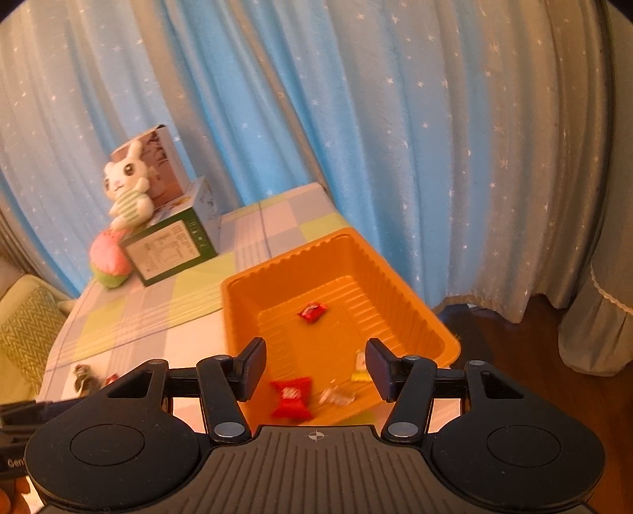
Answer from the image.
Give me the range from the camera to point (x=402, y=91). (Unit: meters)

0.644 m

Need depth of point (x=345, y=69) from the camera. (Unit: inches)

25.7 in

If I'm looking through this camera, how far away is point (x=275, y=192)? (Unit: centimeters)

91.3 cm

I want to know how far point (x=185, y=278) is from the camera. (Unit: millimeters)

594 mm

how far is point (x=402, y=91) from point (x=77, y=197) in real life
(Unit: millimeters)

1227 mm

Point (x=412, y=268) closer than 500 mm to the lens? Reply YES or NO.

NO

